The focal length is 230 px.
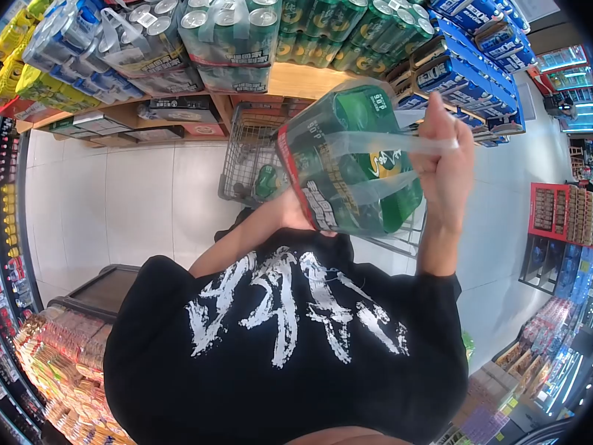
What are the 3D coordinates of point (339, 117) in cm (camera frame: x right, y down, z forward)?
(4.8, -11.4, 22.7)

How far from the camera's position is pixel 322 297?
31.4cm

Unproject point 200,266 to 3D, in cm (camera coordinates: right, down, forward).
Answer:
(-17.3, 8.1, 38.1)

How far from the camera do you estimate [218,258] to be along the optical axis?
38.4 centimetres

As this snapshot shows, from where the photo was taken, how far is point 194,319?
21.7 centimetres

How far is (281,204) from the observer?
1.313 ft

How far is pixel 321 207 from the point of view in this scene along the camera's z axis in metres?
0.350

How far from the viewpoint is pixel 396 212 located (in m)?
0.277

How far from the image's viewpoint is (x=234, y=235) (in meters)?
0.393

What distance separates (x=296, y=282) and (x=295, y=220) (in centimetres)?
12.7

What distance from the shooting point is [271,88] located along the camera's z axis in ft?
2.045

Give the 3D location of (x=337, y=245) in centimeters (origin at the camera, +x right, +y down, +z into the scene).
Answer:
(10.5, 5.9, 56.8)

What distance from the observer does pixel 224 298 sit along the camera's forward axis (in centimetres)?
26.9

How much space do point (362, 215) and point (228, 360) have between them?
0.736 feet
